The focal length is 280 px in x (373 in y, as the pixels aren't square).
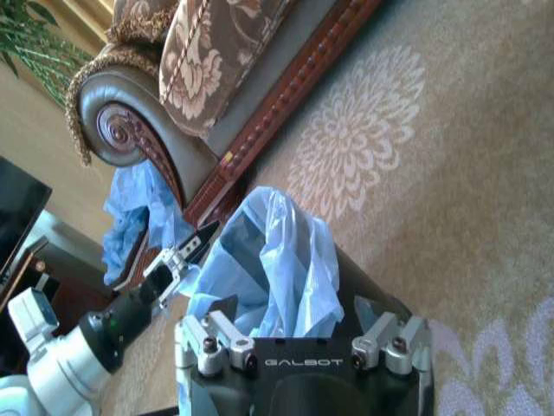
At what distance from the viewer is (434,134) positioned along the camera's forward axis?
54.0 cm

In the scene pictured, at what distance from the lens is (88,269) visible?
2.150 meters

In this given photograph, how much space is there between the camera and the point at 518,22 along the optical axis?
1.631ft

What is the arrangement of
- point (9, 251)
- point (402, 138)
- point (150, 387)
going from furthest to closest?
1. point (9, 251)
2. point (150, 387)
3. point (402, 138)

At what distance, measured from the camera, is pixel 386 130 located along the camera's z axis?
2.139 feet

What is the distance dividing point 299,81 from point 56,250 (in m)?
2.156

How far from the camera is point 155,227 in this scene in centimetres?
136.0

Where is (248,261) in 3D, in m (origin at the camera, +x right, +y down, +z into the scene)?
(-0.045, 0.051, 0.396)

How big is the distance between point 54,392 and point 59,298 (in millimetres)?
2000

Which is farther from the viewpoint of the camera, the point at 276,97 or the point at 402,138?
the point at 276,97

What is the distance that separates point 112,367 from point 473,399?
1.468 ft

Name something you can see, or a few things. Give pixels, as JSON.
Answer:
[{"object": "trash bin", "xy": [368, 299]}]

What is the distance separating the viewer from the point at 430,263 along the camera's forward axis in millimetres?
449

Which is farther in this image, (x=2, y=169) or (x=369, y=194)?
(x=2, y=169)

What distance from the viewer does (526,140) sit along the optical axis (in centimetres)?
41.0

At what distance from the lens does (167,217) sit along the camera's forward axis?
4.260 ft

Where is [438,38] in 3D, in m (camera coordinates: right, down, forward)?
(0.362, -0.299, 0.639)

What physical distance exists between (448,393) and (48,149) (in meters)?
2.662
